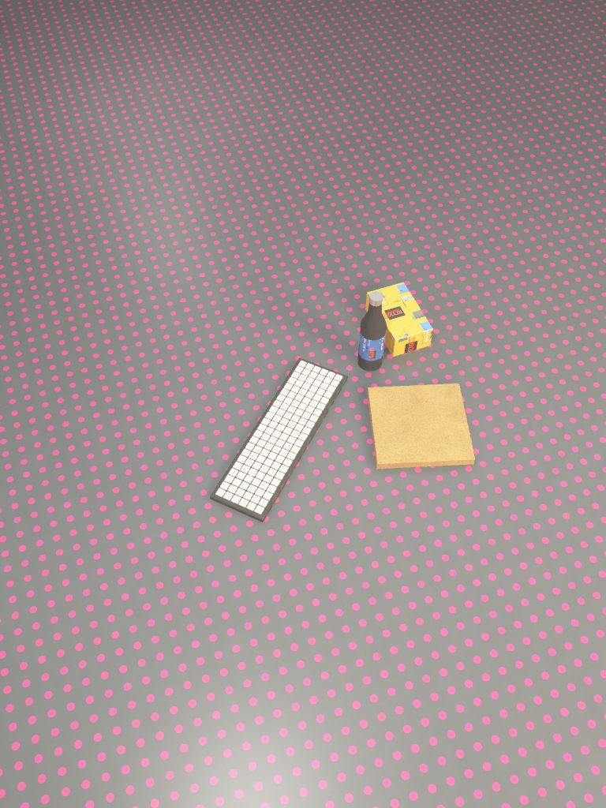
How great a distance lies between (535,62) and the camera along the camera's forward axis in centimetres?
279.8

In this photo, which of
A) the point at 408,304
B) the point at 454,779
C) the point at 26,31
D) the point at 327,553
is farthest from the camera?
the point at 26,31

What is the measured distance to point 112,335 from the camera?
6.844 feet

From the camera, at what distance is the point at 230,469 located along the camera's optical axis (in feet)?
6.02

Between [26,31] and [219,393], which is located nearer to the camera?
[219,393]

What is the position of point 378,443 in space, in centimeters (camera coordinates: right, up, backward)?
(16.9, -9.0, -186.5)

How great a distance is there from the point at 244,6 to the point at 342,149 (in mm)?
896

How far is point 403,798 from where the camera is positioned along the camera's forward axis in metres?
1.45

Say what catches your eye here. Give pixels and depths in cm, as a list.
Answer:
- box (403,320): 202.8 cm

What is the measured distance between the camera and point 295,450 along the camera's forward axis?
186.1 cm

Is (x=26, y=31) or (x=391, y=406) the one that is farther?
(x=26, y=31)

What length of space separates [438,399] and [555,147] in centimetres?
107.0

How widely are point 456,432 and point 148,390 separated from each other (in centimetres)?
73.0

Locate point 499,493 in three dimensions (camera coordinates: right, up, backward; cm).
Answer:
(42.8, -19.6, -181.3)

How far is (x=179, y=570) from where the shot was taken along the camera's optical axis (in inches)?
67.27

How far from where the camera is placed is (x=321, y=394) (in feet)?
6.41

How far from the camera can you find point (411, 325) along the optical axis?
2019 mm

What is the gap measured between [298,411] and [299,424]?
0.03 meters
